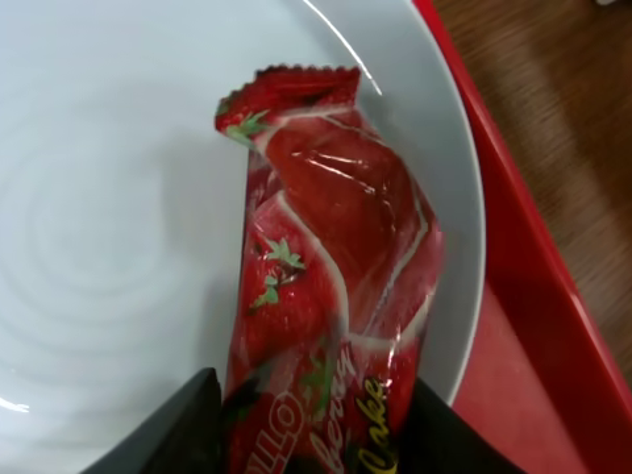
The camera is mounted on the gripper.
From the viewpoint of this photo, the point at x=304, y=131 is 8cm away.
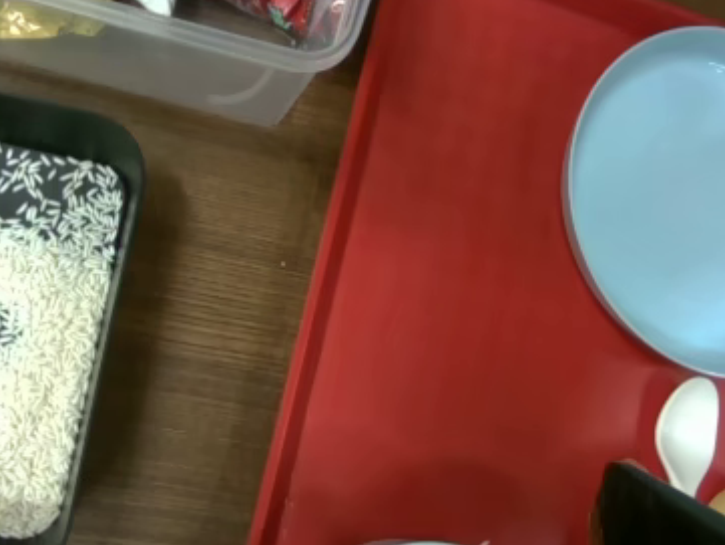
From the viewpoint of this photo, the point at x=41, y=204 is 28cm away.
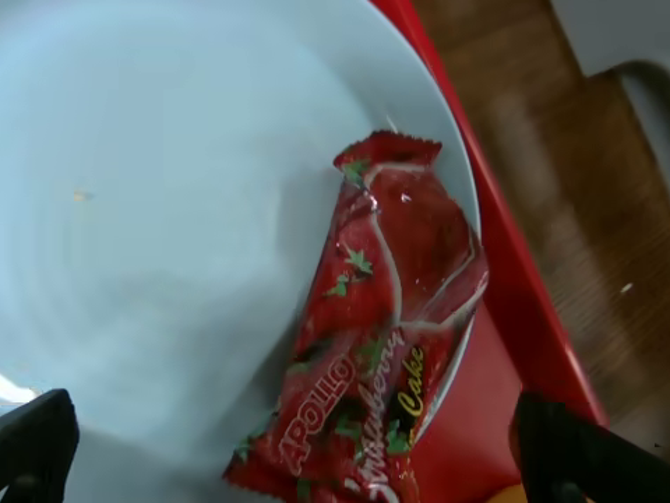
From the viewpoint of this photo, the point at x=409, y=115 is 16cm away.
